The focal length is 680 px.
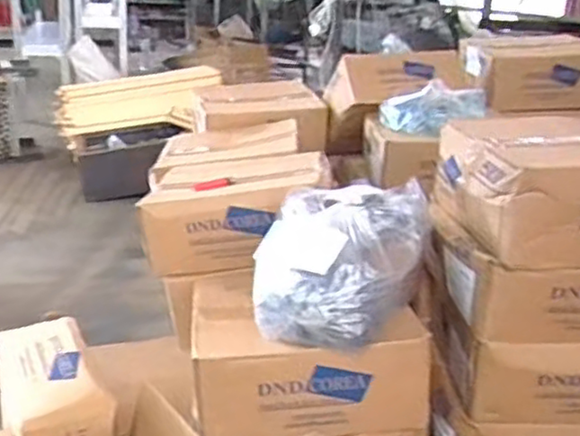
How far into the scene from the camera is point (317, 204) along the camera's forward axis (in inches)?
40.43

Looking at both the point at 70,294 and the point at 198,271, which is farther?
the point at 70,294

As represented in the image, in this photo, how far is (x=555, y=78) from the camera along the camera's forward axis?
189.7 cm

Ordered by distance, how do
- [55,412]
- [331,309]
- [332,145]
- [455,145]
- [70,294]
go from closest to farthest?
[331,309]
[55,412]
[455,145]
[332,145]
[70,294]

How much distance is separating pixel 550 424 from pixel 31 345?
0.832 m

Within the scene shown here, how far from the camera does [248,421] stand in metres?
0.915

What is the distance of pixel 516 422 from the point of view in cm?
98.5

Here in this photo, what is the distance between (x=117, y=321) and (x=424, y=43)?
1.663m

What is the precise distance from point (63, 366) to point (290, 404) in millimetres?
398

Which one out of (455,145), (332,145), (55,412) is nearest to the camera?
(55,412)

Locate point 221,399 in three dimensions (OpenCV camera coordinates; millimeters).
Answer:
(-91, 240, 899)

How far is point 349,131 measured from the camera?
1832mm

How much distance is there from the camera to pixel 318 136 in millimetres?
1896

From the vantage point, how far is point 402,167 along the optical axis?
1.518m

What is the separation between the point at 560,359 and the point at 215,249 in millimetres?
554

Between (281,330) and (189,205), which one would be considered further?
(189,205)

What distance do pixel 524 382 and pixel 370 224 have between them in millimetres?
308

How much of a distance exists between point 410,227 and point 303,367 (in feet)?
0.805

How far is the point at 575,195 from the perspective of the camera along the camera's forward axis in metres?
1.049

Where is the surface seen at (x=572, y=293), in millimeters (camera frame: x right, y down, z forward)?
(370, 99, 911)

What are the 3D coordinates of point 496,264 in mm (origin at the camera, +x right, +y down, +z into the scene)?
(273, 61, 912)

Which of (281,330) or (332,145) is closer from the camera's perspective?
(281,330)

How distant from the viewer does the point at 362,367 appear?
95.0 cm
